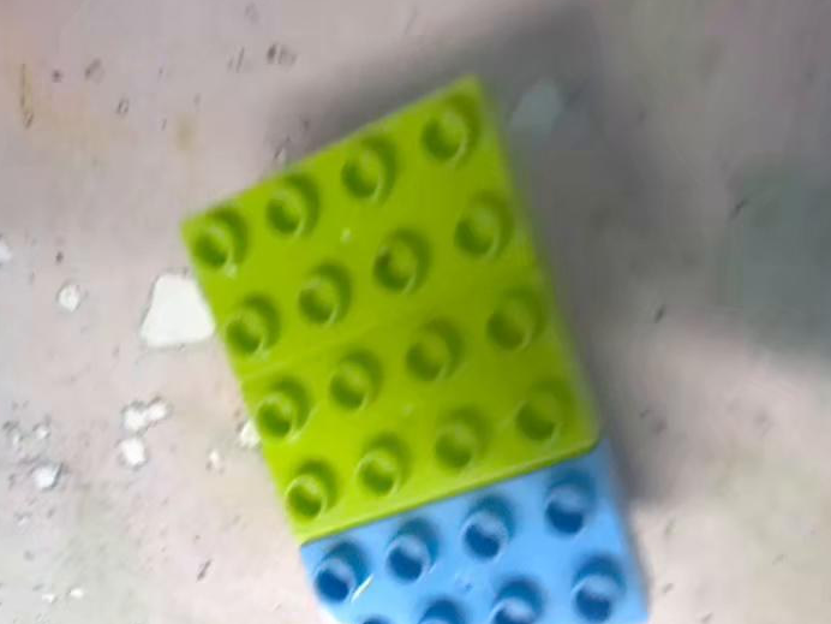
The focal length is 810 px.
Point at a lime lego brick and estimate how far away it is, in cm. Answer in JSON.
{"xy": [368, 267], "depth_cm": 14.8}
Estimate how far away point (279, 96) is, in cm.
19.1
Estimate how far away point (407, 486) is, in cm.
15.4
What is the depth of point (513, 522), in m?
0.152
